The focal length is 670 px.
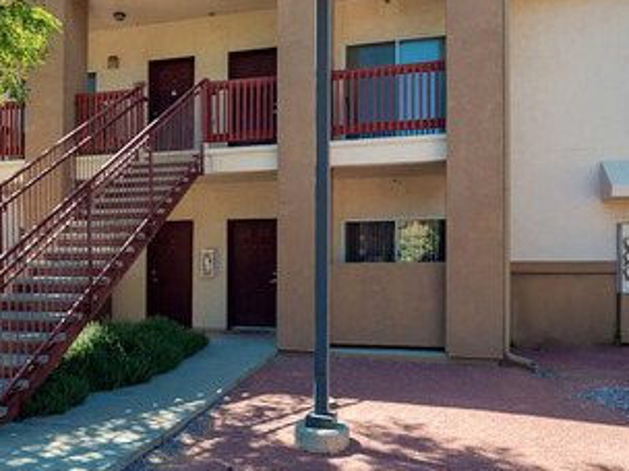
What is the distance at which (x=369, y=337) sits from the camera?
10.3 meters

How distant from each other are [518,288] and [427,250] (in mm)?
1567

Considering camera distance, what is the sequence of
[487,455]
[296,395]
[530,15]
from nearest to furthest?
[487,455]
[296,395]
[530,15]

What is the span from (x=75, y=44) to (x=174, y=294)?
198 inches

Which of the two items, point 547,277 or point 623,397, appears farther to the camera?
point 547,277

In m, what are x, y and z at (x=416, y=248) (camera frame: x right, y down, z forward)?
(1.72, 0.20, 12.03)

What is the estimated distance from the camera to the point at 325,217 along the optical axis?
5924 mm

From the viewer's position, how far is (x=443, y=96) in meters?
10.1

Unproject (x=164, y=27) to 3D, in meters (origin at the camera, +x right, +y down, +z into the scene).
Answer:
(-2.98, -4.14, 12.79)

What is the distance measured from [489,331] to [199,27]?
7619 millimetres

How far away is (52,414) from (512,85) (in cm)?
909

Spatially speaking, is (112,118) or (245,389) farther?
(112,118)

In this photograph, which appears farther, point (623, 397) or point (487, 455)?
point (623, 397)

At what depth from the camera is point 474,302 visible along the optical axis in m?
9.66

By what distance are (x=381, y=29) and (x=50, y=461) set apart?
9.33 meters

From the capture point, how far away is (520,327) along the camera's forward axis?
39.1ft

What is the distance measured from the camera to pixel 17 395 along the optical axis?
19.9ft

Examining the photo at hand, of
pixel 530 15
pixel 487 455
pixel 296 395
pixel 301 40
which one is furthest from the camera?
pixel 530 15

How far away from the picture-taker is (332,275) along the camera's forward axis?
1034cm

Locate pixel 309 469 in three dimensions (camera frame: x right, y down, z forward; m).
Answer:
(-0.07, 1.82, 5.45)

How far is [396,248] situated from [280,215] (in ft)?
9.69

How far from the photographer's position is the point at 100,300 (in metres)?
7.28

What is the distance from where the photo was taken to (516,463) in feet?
19.4
